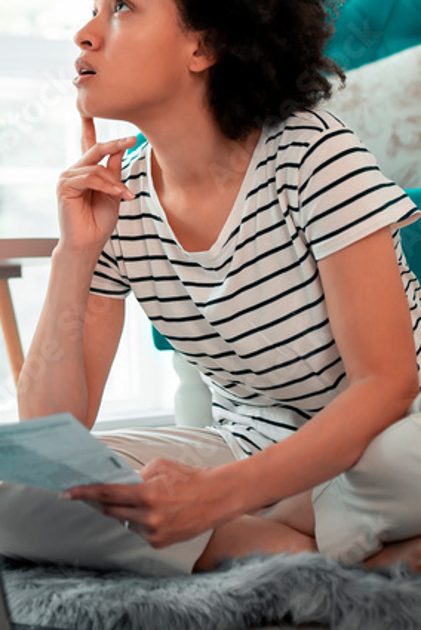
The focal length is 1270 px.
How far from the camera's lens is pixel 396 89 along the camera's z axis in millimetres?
2374

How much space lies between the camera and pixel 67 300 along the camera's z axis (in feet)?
4.57

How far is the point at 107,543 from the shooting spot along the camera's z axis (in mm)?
1296

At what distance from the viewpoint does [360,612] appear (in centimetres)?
113

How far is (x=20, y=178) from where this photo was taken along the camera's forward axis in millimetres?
3664

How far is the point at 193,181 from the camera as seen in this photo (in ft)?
4.63

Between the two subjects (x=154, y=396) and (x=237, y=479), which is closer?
(x=237, y=479)

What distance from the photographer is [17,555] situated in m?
1.37

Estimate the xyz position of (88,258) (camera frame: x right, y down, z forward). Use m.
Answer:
(-0.14, -0.06, 1.40)

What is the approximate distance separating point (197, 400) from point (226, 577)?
967 millimetres

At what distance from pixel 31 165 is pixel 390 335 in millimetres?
2595

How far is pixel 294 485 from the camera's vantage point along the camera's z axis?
1.21 metres

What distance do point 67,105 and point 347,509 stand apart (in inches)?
104

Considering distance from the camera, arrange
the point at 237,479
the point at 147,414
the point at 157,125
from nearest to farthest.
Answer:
1. the point at 237,479
2. the point at 157,125
3. the point at 147,414

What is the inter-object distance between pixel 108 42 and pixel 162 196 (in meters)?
0.20

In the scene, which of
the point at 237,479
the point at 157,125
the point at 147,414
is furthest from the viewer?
the point at 147,414

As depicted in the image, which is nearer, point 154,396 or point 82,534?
point 82,534

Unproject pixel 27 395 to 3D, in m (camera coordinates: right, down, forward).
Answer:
(-0.20, 0.09, 1.42)

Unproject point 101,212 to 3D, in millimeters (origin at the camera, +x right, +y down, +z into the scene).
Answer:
(-121, -114, 1408)

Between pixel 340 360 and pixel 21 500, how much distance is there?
1.17 ft

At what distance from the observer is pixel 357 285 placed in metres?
1.24

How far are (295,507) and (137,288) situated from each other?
294mm
